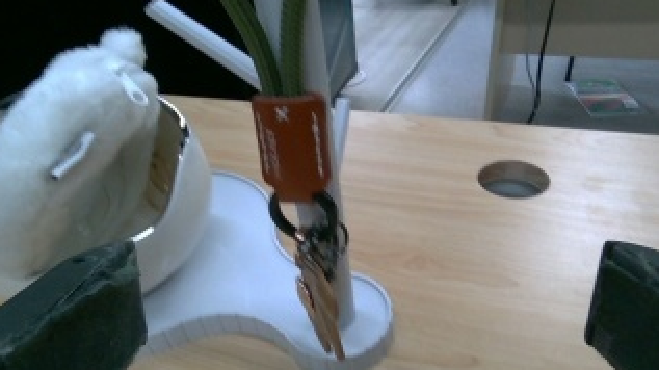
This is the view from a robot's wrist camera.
1. Cropping in from just one edge, from which edge, bottom or top, would the white fluffy plush toy survive longer than the orange tag at (290, 117)?
Top.
2. If you sort the white fluffy plush toy and the orange tag at (290, 117) by x ascending, which is at index 0, the orange tag at (290, 117) or the white fluffy plush toy?
The white fluffy plush toy.
3. Which thirds line could the white fluffy plush toy reach without crossing the centre of the frame: right or left?
Left.
4. Scanning the photo from top to bottom, which of the white fluffy plush toy or the orange tag at (290, 117) would you reach last?
The white fluffy plush toy.
